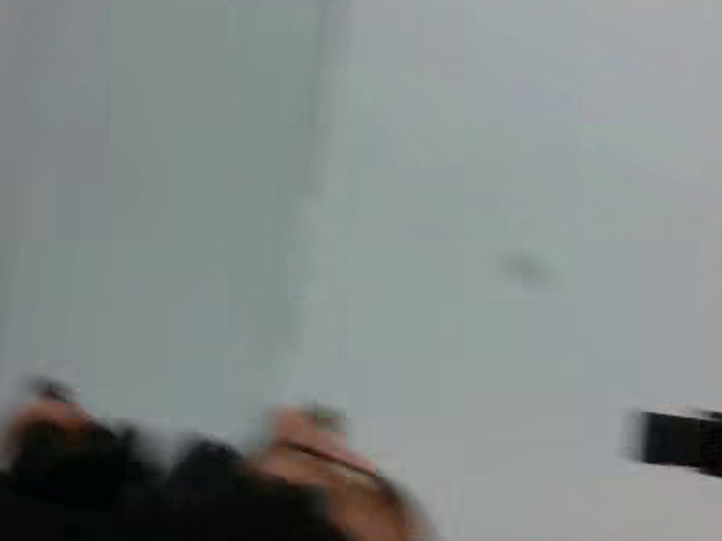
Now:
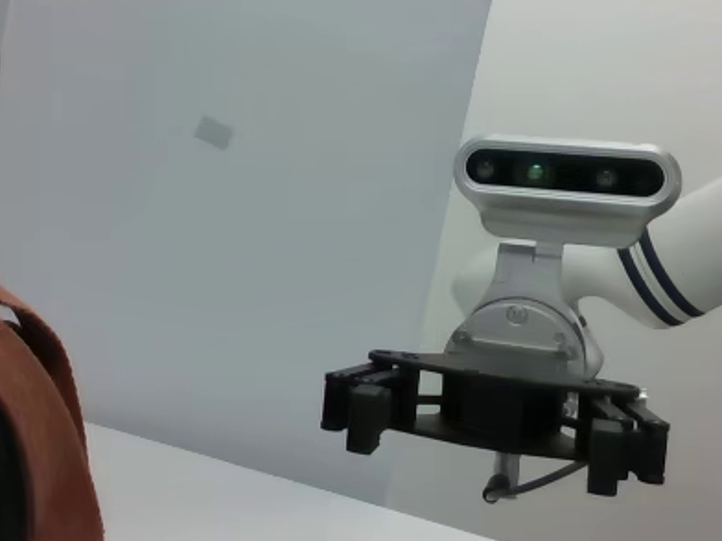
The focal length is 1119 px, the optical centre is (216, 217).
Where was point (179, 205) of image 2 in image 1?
[533, 360]
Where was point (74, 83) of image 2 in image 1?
[410, 246]
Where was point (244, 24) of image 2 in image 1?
[580, 168]
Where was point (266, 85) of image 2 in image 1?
[613, 227]
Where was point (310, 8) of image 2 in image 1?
[652, 143]
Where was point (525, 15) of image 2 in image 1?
out of view
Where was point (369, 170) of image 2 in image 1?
out of view
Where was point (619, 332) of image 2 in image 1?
out of view
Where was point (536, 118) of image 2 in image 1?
out of view
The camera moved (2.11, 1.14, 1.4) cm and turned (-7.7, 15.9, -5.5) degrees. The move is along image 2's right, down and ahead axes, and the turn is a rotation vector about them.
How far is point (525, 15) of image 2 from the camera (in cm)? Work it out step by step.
Match in image 1: out of view, so can't triangulate
Depth ~ 217.9 cm
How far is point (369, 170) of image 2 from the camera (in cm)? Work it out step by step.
Match in image 1: out of view, so can't triangulate
Depth ~ 94.4 cm
